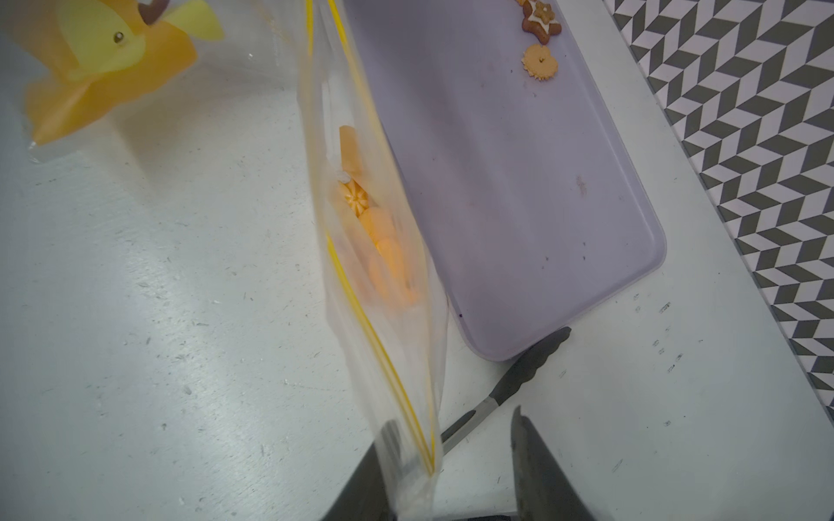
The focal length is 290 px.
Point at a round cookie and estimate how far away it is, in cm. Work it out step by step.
Location: (538, 61)
Opposite edges: (529, 47), (549, 78)
Span in pixels = √((549 - 529)² + (78 - 47)²) = 37 px
Physical span ≈ 4.5 cm
Depth = focal length × physical span / span in pixels = 290 × 4.5 / 37 = 35.3 cm
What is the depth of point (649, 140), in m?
0.40
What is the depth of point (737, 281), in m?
0.41
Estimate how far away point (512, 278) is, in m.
0.30
